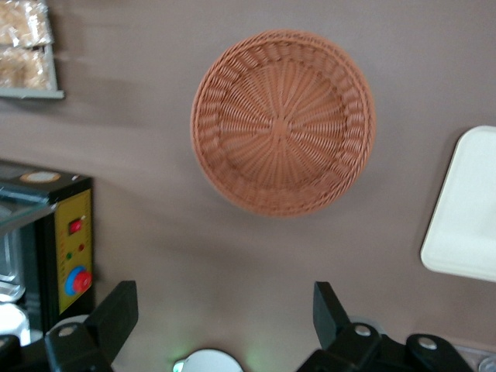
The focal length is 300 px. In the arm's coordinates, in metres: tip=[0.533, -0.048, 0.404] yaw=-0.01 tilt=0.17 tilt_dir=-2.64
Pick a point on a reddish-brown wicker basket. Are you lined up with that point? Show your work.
Reddish-brown wicker basket: pixel (283, 114)
Spot straight below the gripper: (274, 165)
Offset right in the image: about 0.014 m
Offset up in the image: about 0.089 m
Image right, in the arm's axes = (cos(yaw), sin(yaw)) = (cos(-0.01), sin(-0.01)) = (1.000, -0.010)
Image up, in the arm's axes = (-sin(yaw), cos(yaw)) = (0.010, 1.000)
Move = offset right * image right + offset up * image up = 0.014 * (1.000, -0.010) + 0.089 * (0.010, 1.000) = (0.015, 0.089) m
Target = tip + move = (0.533, -0.048) + (0.015, 0.089) = (0.548, 0.041) m
Distance to move = sqrt(0.015^2 + 0.089^2) = 0.090 m
Lined up (within 0.02 m)? 0.090 >= 0.02, so no
